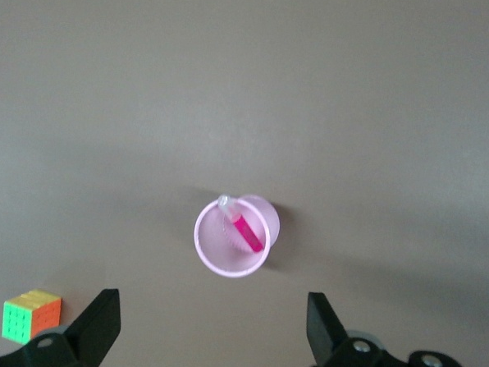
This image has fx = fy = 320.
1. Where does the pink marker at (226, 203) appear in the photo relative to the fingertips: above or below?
above
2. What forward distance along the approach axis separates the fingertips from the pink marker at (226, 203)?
7.2 inches
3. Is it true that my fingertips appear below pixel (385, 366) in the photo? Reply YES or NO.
NO
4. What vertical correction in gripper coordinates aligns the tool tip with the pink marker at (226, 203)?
1.3 inches up
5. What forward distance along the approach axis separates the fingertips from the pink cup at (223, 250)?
10.1 inches
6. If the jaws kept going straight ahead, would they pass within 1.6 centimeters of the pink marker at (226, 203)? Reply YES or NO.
NO
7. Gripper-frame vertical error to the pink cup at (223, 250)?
1.6 inches down
